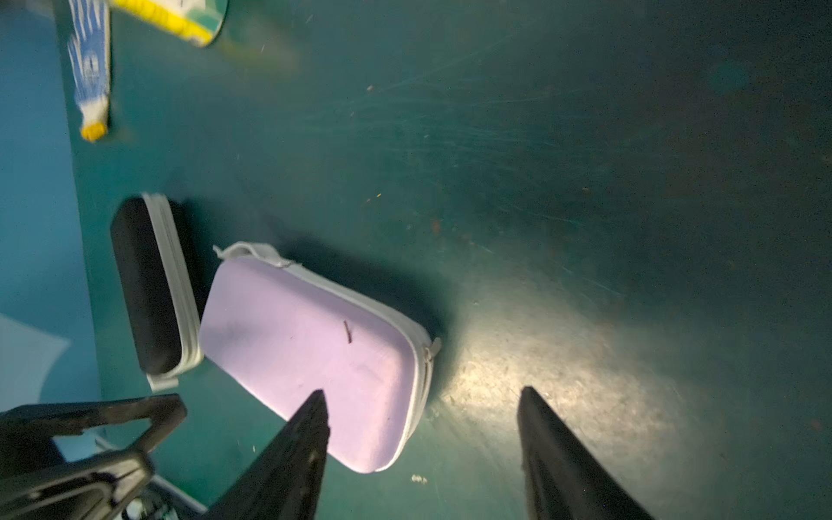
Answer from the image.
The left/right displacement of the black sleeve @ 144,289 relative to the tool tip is 0.273 m left.
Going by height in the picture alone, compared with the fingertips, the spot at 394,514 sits lower.
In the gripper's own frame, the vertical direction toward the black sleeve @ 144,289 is down.
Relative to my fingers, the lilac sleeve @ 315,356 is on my left.
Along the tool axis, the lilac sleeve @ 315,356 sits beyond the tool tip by 0.064 m.
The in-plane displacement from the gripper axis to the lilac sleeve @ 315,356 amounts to 0.061 m left and 0.043 m down.
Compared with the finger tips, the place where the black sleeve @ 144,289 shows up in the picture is higher.
